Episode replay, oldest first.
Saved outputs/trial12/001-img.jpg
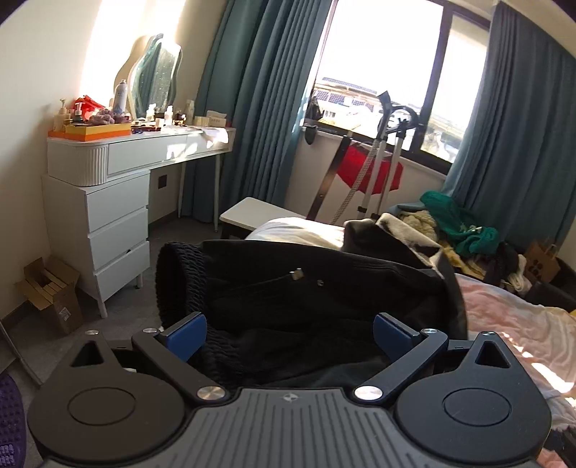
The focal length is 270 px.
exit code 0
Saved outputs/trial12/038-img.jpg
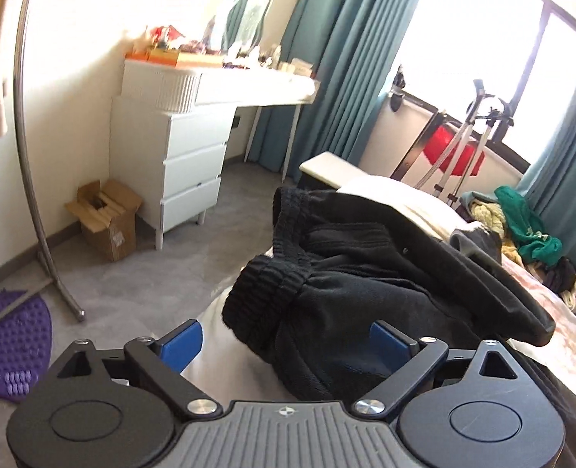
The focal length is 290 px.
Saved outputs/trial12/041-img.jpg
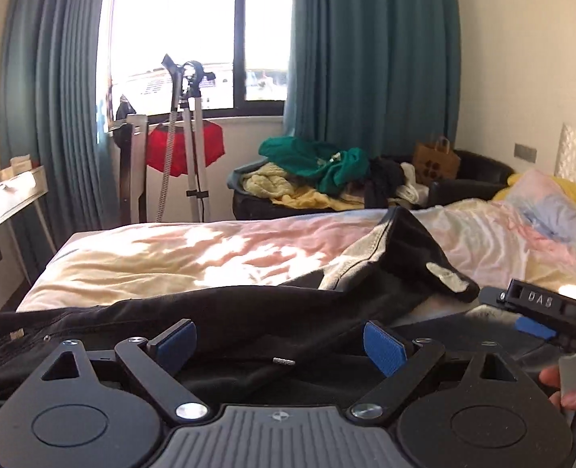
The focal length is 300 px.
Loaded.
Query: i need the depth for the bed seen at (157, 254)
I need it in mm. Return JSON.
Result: {"estimate_mm": 522}
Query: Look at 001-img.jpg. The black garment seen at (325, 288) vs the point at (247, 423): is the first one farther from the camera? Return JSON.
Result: {"estimate": true}
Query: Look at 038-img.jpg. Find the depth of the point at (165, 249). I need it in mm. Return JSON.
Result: {"estimate_mm": 1257}
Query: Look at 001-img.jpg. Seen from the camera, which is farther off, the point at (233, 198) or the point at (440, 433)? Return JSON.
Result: {"estimate": "point at (233, 198)"}
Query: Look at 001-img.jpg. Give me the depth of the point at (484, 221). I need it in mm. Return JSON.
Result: {"estimate_mm": 1565}
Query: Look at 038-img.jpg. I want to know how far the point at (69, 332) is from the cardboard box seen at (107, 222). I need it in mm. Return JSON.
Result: {"estimate_mm": 468}
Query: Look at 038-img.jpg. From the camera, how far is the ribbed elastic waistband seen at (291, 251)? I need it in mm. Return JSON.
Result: {"estimate_mm": 401}
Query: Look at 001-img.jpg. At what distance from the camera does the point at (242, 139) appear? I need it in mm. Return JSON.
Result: {"estimate_mm": 1776}
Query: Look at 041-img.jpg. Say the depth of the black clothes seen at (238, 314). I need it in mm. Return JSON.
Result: {"estimate_mm": 312}
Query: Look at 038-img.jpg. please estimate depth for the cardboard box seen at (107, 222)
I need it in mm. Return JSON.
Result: {"estimate_mm": 1008}
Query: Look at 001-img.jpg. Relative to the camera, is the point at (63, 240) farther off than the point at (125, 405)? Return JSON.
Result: {"estimate": true}
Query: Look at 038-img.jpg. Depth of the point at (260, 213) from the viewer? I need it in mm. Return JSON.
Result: {"estimate_mm": 1689}
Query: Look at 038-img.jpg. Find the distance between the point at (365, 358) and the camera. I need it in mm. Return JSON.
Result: {"estimate_mm": 233}
